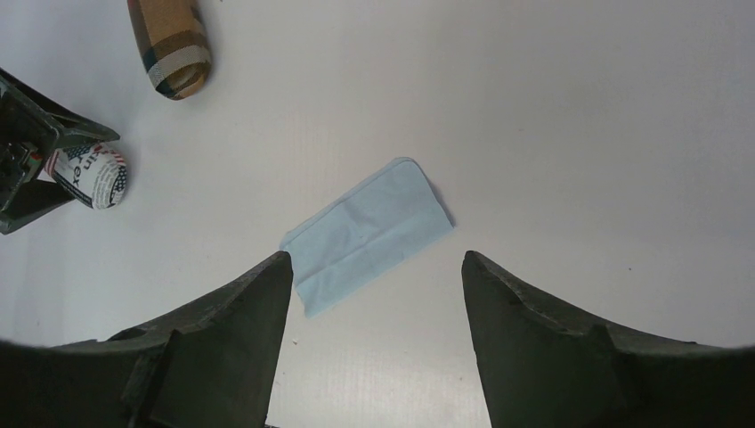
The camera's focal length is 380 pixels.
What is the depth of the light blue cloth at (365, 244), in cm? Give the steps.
Physical size: about 6.7 cm
Endpoints: (337, 200), (382, 272)
Apparent size = sqrt((382 - 337)^2 + (272 - 200)^2) = 85 px
Depth = focal length * physical size / apparent size = 380 * 6.7 / 85 = 30.0 cm
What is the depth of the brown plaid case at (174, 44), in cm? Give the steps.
Physical size: about 6.3 cm
Endpoints: (140, 53), (205, 37)
Apparent size = sqrt((205 - 140)^2 + (53 - 37)^2) = 67 px
Depth = focal length * physical size / apparent size = 380 * 6.3 / 67 = 35.7 cm
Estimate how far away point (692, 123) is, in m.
0.219
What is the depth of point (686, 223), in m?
0.216
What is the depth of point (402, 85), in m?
0.290
